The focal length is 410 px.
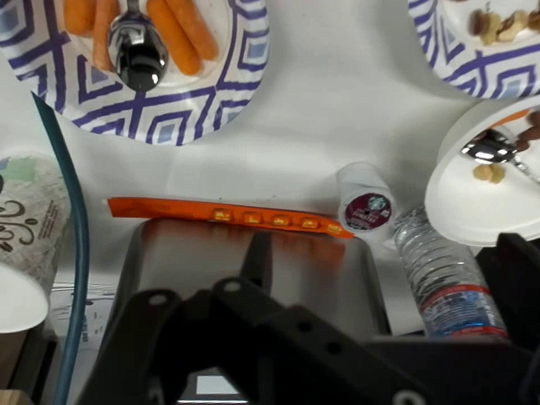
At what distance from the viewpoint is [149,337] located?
96 mm

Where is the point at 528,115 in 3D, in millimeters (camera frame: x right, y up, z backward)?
(202, 68, -308)

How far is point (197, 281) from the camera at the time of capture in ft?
1.120

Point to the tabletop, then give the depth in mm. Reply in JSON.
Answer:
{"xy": [312, 135], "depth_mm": 326}

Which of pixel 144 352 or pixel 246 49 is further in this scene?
pixel 246 49

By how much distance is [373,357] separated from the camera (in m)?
0.078

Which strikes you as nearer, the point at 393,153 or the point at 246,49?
the point at 246,49

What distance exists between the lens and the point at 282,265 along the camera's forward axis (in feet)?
1.197

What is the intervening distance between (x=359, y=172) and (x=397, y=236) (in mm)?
89

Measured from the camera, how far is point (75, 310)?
0.986 ft

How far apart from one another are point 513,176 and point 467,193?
0.132ft

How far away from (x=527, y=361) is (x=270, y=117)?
25.9cm

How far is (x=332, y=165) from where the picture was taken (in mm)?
347

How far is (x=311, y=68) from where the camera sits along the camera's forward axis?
28.6 centimetres

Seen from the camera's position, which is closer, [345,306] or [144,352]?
[144,352]

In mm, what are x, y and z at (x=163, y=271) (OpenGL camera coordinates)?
(-86, -57, -344)

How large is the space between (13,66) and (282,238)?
0.779 feet

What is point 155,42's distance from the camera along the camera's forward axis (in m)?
0.263
